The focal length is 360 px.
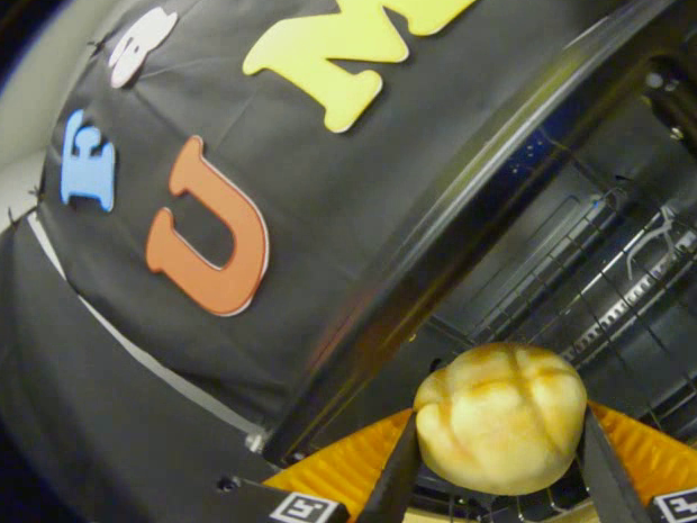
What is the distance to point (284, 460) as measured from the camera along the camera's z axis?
174mm

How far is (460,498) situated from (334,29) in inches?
27.43

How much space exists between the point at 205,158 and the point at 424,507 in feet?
2.201

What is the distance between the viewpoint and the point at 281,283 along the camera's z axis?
0.598m

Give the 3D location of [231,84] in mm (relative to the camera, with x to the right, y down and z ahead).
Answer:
(-266, -363, 582)

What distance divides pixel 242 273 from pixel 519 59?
0.581 meters

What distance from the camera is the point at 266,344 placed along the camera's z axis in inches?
25.29

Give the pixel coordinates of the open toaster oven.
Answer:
(671,195)

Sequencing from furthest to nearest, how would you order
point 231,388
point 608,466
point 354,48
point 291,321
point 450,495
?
1. point 231,388
2. point 291,321
3. point 354,48
4. point 450,495
5. point 608,466

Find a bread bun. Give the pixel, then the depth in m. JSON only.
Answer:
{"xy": [498, 416], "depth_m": 0.103}

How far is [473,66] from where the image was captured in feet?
1.374

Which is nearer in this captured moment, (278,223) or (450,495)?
(450,495)

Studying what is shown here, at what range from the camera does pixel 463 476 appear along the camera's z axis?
102 mm

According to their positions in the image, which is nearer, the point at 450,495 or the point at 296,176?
the point at 450,495

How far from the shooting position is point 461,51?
42.0 cm

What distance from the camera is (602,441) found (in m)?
0.077

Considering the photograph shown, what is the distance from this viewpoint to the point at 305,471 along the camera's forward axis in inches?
3.64

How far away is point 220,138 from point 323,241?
1.008ft

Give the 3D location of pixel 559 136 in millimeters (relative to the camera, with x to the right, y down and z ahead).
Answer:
(53, -40, 80)
